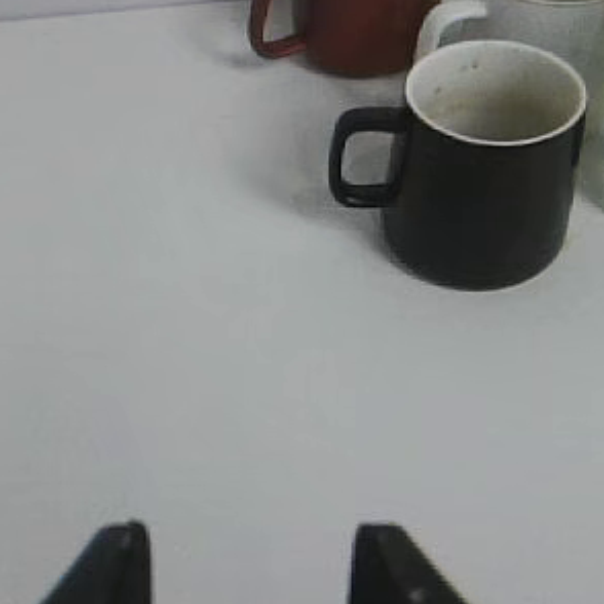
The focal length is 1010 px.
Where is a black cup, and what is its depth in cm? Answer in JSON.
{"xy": [477, 196], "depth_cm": 45.5}
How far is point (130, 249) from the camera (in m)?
0.522
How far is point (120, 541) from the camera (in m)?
0.110
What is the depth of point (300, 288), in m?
0.496
